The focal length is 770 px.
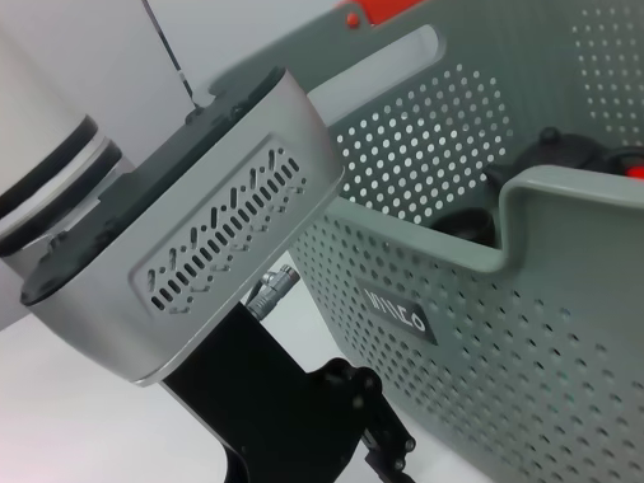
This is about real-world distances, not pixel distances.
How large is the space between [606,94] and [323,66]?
189 mm

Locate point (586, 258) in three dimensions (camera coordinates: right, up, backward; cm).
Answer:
(7.0, -0.5, -20.5)

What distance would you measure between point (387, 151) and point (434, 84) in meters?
0.056

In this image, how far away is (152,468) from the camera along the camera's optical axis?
1.575ft

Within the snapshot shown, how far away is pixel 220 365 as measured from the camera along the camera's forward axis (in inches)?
9.90

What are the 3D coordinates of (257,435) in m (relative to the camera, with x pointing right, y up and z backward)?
(-0.022, -0.066, -0.263)

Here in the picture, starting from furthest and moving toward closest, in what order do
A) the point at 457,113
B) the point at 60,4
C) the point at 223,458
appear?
the point at 60,4 → the point at 457,113 → the point at 223,458

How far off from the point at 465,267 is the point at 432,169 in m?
0.296

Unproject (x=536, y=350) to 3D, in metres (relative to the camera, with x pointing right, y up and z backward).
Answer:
(0.071, -0.036, -0.255)

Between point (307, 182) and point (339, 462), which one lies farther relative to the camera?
point (339, 462)

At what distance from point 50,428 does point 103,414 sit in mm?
46

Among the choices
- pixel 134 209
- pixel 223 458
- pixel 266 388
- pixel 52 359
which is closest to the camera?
pixel 134 209

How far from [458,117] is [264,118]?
1.085ft

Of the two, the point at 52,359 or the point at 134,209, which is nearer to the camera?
the point at 134,209

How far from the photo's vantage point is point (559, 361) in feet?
0.816

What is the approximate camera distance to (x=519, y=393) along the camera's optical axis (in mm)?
282

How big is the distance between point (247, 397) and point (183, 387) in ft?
0.078

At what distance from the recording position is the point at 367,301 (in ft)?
1.185

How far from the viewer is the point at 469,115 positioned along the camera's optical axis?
533 mm

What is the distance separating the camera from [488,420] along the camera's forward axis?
0.317 metres

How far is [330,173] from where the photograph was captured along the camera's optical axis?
0.790ft

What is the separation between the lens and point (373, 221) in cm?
29.5

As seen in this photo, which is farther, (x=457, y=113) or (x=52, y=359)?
(x=52, y=359)
